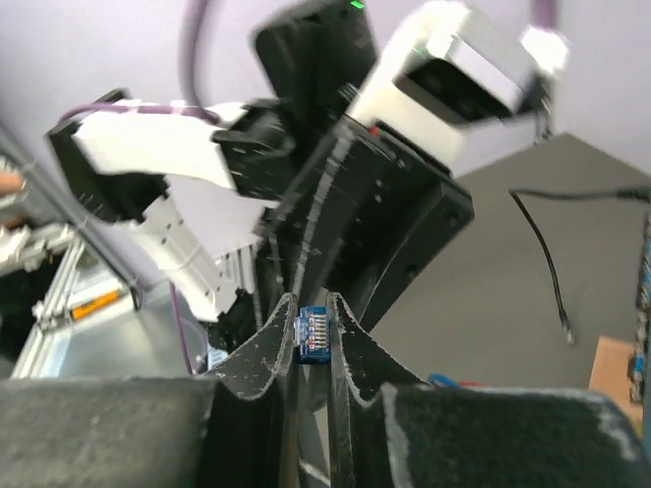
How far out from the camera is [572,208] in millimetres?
718

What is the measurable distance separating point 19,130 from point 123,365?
0.473 m

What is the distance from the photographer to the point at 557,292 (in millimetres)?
601

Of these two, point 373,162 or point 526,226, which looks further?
point 526,226

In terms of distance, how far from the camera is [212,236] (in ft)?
2.982

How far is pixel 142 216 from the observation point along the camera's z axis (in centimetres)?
46.5

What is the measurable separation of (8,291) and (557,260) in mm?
1705

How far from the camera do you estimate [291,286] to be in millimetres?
210

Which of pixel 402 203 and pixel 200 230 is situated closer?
pixel 402 203

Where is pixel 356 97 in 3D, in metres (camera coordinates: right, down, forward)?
(0.019, -0.091, 0.240)

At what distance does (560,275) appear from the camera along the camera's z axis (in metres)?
0.627

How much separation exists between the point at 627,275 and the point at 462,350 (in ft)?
0.896

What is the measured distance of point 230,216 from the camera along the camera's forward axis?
35.03 inches

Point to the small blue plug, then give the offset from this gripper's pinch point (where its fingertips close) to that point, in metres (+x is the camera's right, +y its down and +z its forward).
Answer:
(311, 333), offset (0.000, 0.003, -0.044)

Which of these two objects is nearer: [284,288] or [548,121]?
[284,288]

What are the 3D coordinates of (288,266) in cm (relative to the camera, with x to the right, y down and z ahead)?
(-2.0, 1.1, 21.7)

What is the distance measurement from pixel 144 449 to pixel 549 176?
90.9 centimetres

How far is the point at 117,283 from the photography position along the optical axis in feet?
3.218
